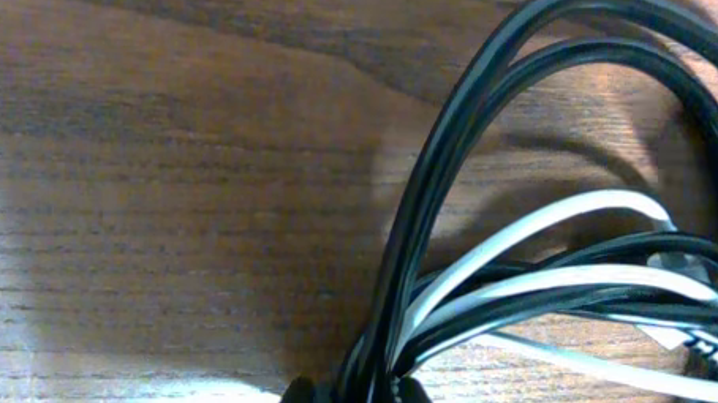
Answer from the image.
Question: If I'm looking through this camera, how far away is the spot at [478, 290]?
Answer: About 9 cm

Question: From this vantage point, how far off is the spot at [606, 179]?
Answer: About 10 cm

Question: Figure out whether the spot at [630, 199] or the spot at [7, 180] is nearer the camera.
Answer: The spot at [7, 180]

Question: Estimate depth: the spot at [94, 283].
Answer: About 9 cm

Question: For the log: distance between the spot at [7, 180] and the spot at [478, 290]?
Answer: About 8 cm

